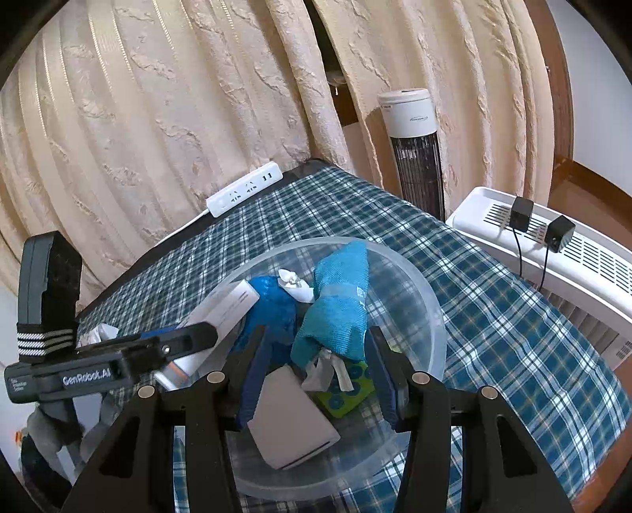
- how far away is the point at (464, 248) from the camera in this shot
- about 20.5 cm
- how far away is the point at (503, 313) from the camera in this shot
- about 14.4 cm
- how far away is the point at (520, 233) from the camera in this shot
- about 33.0 cm
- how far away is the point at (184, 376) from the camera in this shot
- about 13.2 cm
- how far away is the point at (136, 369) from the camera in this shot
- about 8.9 cm
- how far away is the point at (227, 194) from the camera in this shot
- about 50.7 cm
